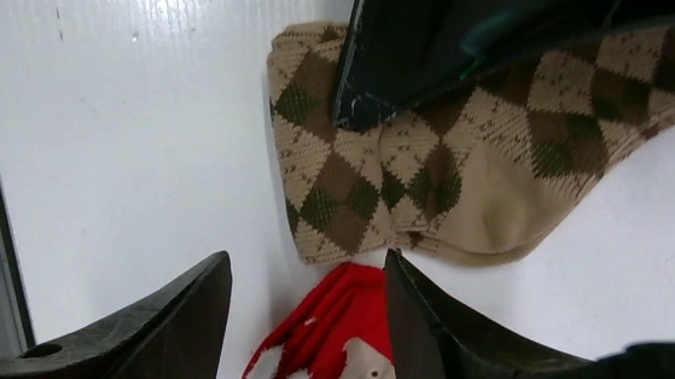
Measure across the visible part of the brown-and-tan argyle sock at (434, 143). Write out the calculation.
Physical size ≈ 13.8 cm
Opposite edges: (276, 142), (639, 145)
Size in pixels = √((639 - 276)² + (145 - 142)²) = 363 px
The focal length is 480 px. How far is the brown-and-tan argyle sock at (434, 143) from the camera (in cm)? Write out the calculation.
Distance = focal length × physical size / size in pixels = 480 × 13.8 / 363 = 18.2 cm
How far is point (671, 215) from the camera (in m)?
0.207
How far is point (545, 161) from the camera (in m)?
0.177
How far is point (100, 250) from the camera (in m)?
0.198
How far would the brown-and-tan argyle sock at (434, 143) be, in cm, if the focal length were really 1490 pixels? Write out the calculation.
Distance = focal length × physical size / size in pixels = 1490 × 13.8 / 363 = 56.6 cm
